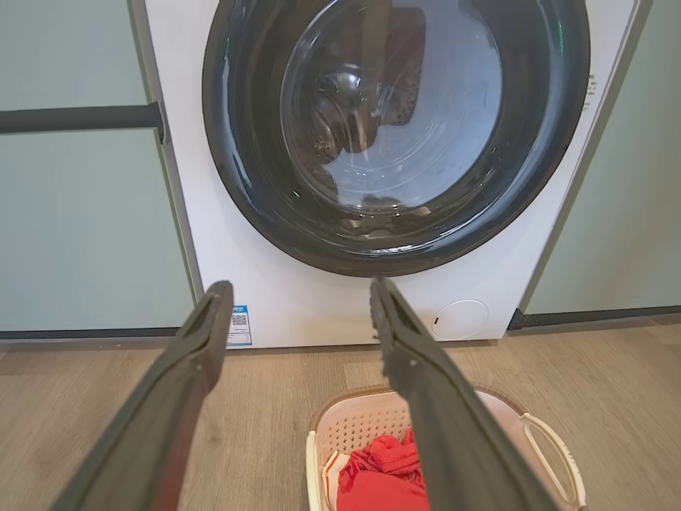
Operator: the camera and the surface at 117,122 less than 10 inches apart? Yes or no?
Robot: no
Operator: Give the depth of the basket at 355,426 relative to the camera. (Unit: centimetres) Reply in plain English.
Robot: Looking through the camera, the basket at 355,426 is about 51.5 centimetres away.
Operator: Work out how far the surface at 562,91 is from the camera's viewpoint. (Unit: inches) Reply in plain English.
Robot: The range from the camera to the surface at 562,91 is 17.8 inches.
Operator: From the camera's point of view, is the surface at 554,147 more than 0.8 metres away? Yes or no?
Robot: no
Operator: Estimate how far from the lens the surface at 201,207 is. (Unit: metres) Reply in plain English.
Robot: Along the camera's viewing axis, the surface at 201,207 is 0.510 metres out.
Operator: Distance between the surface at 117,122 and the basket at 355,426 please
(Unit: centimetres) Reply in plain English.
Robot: A string stretched from the surface at 117,122 to the basket at 355,426 would measure 54.1 centimetres.
